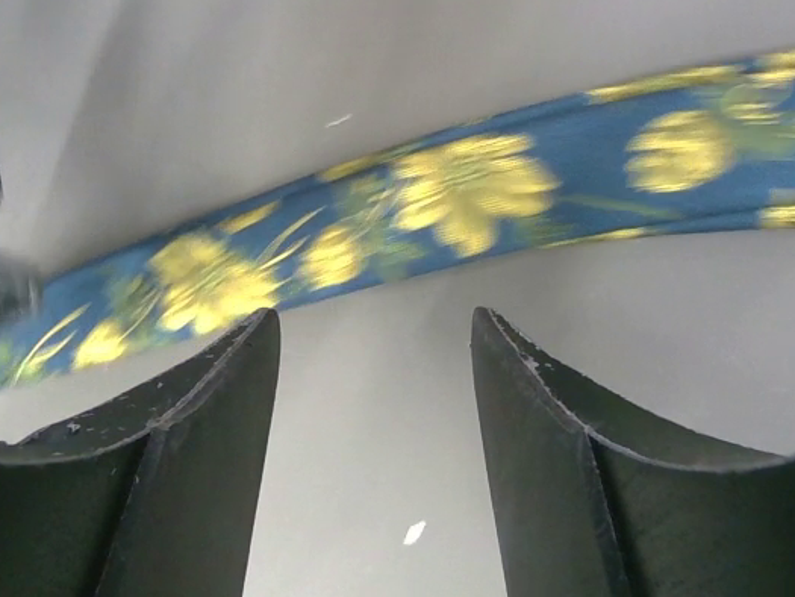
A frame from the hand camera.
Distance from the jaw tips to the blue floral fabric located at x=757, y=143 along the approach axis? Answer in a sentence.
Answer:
The forward distance from the fingertips along the tool axis to the blue floral fabric is 4.1cm.
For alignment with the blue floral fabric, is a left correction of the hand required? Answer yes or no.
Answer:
No
